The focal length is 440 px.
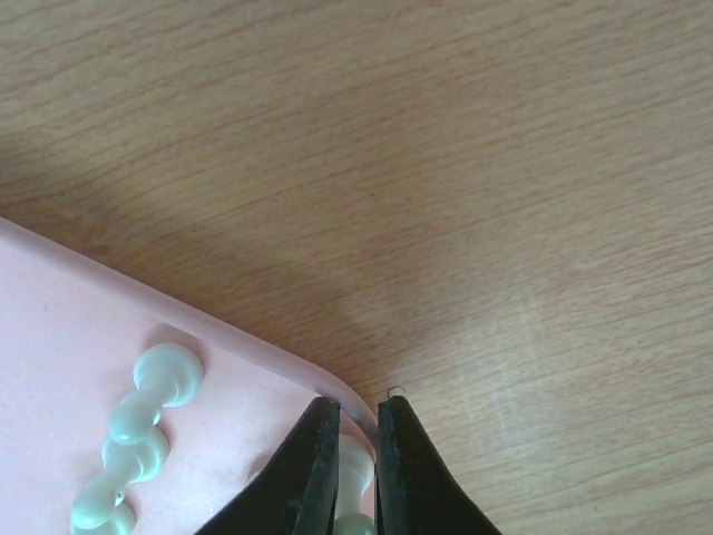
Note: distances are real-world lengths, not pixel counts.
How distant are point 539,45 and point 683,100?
0.106ft

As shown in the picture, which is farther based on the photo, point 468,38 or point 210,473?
point 210,473

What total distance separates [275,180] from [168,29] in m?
0.036

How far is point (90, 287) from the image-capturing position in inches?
3.81

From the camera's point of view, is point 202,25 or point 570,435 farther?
point 570,435

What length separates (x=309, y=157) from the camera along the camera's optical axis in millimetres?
94

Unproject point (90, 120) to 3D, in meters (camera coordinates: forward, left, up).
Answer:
(0.093, 0.057, 0.031)

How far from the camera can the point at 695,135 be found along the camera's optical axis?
0.297 ft

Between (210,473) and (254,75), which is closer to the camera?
(254,75)

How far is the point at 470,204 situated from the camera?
0.314 ft

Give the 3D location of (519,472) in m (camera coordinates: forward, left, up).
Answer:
(0.115, -0.043, -0.054)

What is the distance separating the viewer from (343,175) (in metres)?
0.095

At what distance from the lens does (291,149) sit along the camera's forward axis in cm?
9.3

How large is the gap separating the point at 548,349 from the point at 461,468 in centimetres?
4.0

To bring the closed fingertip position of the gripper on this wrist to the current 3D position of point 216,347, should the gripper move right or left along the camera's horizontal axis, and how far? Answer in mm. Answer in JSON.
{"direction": "left", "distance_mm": 34}

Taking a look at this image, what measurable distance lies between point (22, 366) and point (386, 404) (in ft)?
0.287

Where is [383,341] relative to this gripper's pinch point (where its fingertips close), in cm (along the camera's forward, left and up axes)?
(1.0, -0.5, 1.6)

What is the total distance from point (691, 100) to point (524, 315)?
56mm

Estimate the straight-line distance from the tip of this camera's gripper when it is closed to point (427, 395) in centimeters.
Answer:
2.1

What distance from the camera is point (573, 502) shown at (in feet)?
0.384

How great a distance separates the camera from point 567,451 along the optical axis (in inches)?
4.44

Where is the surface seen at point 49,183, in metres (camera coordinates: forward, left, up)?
(0.096, 0.069, 0.019)

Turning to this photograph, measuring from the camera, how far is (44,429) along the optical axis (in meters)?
0.109

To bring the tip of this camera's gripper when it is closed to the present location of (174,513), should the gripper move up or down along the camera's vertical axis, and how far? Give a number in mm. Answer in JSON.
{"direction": "down", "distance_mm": 32}

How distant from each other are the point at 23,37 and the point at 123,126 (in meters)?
0.025
